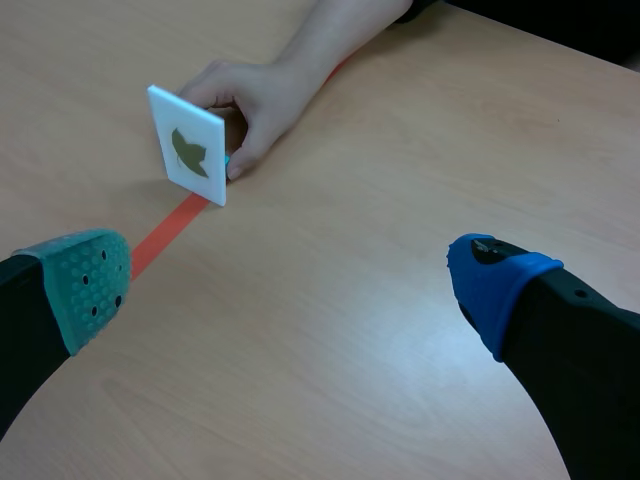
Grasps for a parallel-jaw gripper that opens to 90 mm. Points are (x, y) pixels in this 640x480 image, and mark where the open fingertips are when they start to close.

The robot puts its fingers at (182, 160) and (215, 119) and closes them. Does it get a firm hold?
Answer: Yes

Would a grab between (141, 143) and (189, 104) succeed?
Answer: Yes

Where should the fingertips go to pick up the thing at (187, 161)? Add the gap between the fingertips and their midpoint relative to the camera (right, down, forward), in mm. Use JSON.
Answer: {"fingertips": [[147, 115], [235, 159]], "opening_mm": 87, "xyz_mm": [-107, -79, 305]}

